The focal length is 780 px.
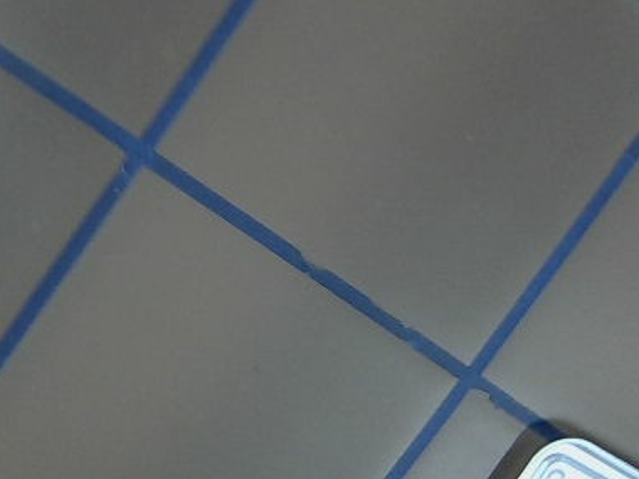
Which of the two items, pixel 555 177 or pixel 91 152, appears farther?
pixel 555 177

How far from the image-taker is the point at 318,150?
44.6 centimetres

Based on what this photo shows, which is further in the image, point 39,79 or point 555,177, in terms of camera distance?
point 555,177

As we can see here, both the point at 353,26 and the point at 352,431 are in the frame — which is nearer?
the point at 353,26

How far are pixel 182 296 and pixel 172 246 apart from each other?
0.098 ft

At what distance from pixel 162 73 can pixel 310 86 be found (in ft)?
0.264

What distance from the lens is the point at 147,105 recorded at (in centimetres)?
43.1

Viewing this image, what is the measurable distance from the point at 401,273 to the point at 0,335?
232 mm

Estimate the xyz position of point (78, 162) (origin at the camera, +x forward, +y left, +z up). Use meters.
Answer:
(0.430, 0.132, 0.042)

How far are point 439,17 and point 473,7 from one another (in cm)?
2.0

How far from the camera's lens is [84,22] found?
0.420m

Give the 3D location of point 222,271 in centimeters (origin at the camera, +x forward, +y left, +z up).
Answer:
(44.9, 5.6, -1.8)

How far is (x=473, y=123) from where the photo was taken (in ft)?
1.491

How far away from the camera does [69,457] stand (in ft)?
1.490

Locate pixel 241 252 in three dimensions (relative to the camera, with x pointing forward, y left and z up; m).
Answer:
(0.449, 0.045, -0.008)

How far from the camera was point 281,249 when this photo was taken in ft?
1.482

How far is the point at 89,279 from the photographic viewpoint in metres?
0.440

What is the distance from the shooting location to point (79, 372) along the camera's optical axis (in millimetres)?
447

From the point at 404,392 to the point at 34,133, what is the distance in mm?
259

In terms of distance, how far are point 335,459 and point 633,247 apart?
0.223 meters

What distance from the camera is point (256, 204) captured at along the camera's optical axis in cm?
44.6
